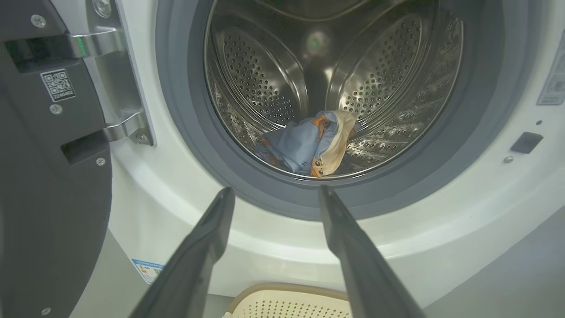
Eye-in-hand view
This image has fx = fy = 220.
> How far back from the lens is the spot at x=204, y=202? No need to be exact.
28 cm
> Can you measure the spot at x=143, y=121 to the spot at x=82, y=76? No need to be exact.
6 cm
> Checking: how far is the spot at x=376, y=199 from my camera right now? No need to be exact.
27 cm
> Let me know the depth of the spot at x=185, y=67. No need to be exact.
18 cm
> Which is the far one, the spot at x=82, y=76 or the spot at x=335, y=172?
the spot at x=335, y=172
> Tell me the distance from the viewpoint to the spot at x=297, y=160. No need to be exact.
34 cm
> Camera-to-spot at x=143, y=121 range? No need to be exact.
21 cm
